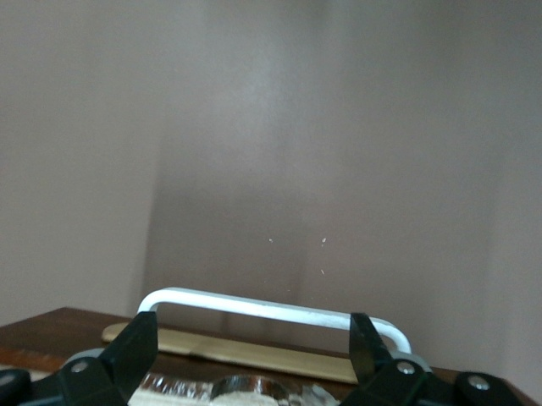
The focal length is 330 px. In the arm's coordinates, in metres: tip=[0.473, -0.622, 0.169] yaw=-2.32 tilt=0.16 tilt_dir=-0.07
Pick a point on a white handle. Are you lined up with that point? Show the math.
White handle: pixel (264, 309)
Where the gripper would land: (281, 271)
Offset right in the image ≈ -0.004 m
Offset up in the image ≈ -0.009 m
Image right, in the arm's axes = (cos(yaw), sin(yaw)) = (cos(-2.32), sin(-2.32)) = (-0.681, -0.732)
Image up, in the arm's axes = (-sin(yaw), cos(yaw)) = (0.732, -0.681)
Move = offset right × image right + offset up × image up = -0.004 × (-0.681, -0.732) + (-0.009) × (0.732, -0.681) = (-0.004, 0.009) m
New position = tip + move = (0.473, -0.622) + (-0.004, 0.009) = (0.469, -0.613) m
Distance to move = √((-0.004)² + 0.009²) = 0.010 m
Lined up (within 0.02 m)? 0.010 < 0.02, so yes
